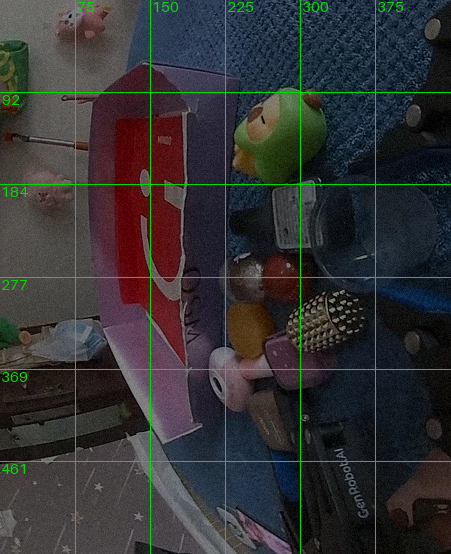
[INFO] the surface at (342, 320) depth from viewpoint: 12 cm
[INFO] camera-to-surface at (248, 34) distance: 15 cm
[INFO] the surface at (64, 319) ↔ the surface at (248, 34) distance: 161 cm
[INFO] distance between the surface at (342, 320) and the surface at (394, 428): 7 cm
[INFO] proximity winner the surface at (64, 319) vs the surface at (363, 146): the surface at (363, 146)
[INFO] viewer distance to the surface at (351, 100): 11 cm
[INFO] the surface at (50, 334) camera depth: 96 cm
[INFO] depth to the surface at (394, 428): 13 cm
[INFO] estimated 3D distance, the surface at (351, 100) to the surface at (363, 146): 2 cm
